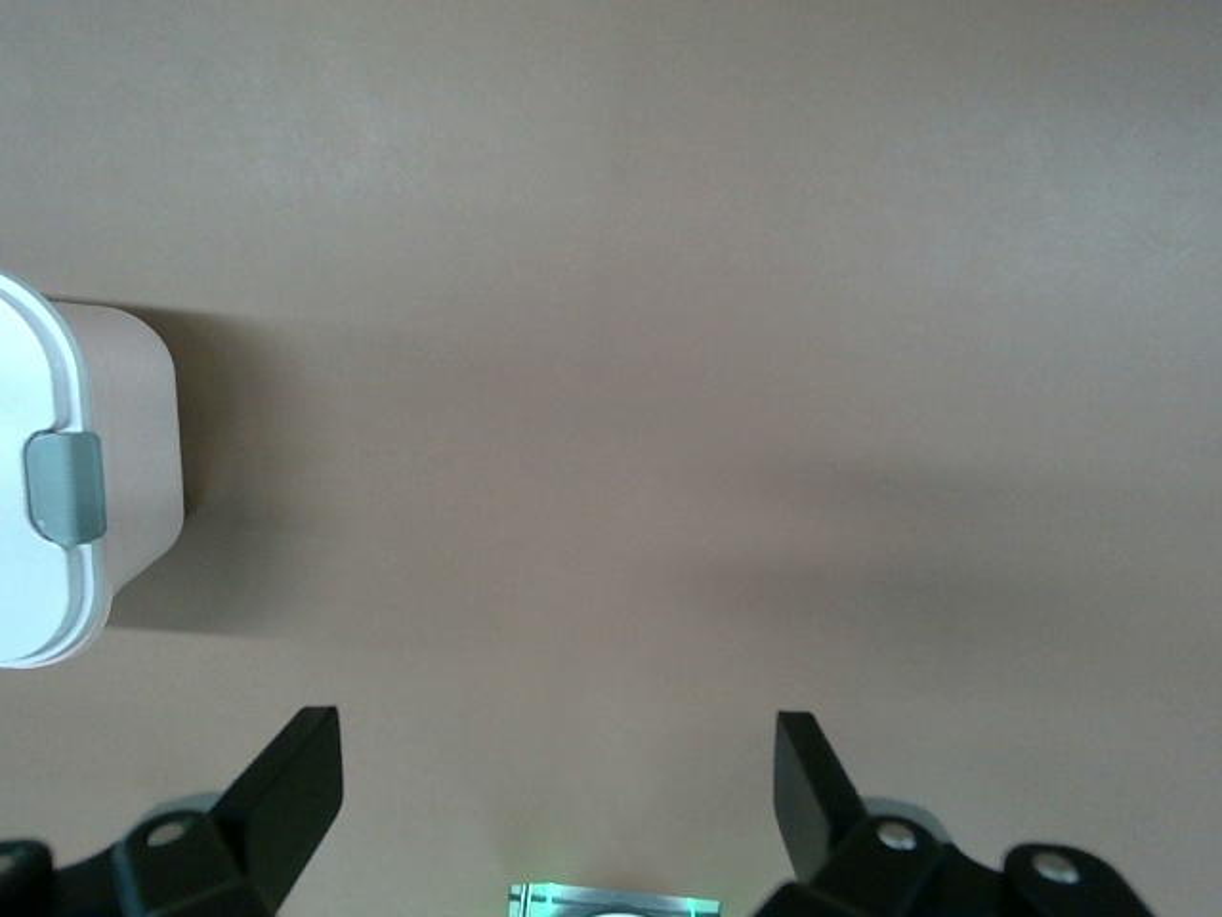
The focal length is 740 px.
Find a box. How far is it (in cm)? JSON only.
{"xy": [56, 478], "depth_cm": 41.2}
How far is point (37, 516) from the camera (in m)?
0.416
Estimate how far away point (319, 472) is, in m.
0.573
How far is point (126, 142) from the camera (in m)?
0.513
